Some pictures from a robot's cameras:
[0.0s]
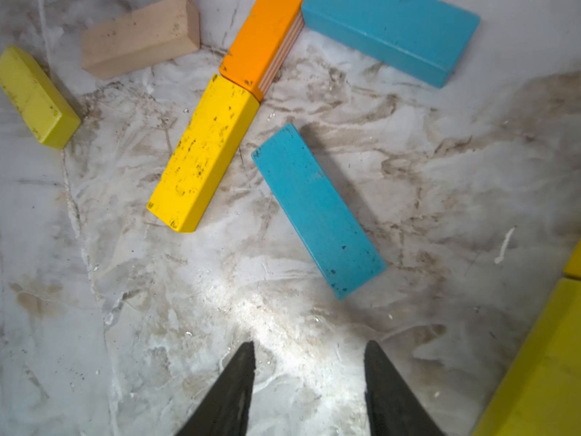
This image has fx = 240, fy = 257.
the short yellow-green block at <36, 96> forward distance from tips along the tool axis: 14 centimetres
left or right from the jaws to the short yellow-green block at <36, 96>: left
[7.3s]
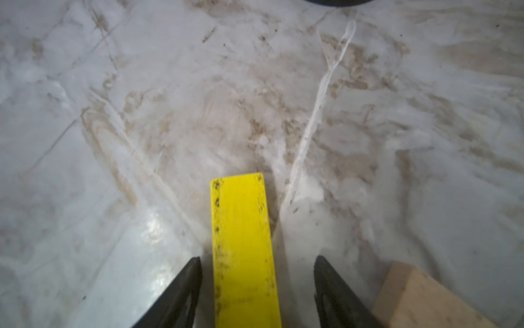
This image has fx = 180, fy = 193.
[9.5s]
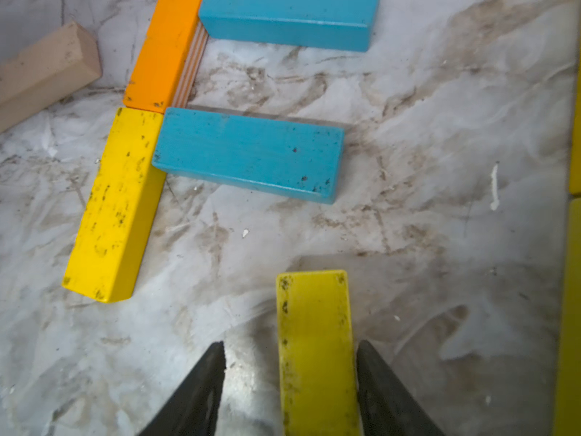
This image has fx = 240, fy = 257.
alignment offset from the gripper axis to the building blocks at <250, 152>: left by 2 centimetres, then up by 6 centimetres
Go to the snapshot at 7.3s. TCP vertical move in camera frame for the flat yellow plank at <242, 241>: up
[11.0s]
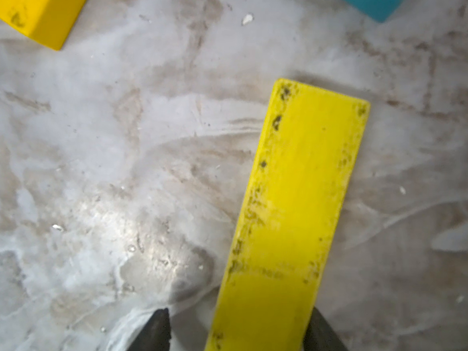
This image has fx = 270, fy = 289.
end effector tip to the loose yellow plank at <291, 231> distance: 4 centimetres
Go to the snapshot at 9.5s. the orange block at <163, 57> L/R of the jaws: left
